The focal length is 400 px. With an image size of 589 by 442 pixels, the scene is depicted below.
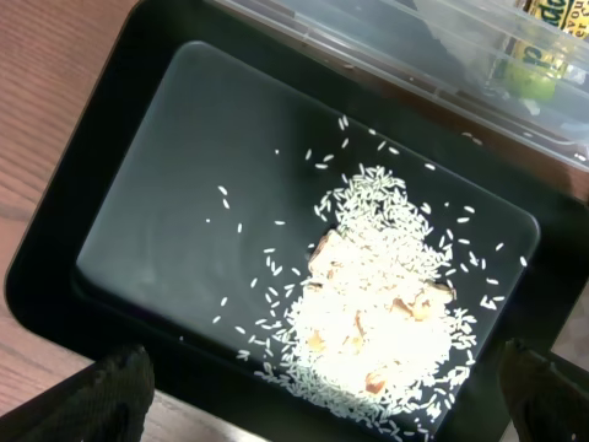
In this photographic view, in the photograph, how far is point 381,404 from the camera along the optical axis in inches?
9.64

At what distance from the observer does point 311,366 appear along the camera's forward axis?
0.800 ft

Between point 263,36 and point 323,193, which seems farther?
point 323,193

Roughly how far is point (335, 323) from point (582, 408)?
0.18 metres

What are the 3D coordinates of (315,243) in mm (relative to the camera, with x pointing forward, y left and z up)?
(238, -13, -13)

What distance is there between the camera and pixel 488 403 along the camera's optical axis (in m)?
0.23

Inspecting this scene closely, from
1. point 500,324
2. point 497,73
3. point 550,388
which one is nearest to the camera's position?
point 550,388

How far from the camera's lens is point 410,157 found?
23.4 cm

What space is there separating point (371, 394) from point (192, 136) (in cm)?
19.0

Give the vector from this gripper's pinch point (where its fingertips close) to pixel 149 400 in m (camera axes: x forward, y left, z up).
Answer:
(0.003, 0.041, -0.009)

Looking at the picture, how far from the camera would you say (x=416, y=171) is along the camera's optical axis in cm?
23.5

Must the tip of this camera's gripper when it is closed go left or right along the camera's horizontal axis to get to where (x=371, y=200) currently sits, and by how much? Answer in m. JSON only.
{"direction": "right", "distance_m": 0.040}

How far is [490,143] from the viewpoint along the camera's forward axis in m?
0.23

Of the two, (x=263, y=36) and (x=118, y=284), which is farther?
(x=118, y=284)

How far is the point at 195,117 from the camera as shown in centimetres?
23.6

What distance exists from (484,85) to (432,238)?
0.299 feet

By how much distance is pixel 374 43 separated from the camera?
221 mm

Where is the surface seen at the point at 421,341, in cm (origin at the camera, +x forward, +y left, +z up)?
(24.0, -7.8, -7.4)

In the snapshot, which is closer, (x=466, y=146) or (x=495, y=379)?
(x=466, y=146)

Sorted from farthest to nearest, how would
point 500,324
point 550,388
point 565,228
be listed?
point 500,324 > point 565,228 > point 550,388

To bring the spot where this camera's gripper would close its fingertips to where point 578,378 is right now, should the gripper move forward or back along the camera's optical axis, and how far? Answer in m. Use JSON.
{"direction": "back", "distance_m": 0.027}

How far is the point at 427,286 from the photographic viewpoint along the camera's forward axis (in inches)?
9.33

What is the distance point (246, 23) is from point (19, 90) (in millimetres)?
142

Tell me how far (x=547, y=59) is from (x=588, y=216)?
99 mm

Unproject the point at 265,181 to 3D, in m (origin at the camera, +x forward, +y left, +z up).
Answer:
(0.237, 0.017, 0.023)

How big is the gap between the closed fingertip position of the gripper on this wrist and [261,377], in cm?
16.5

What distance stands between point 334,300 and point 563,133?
0.17m
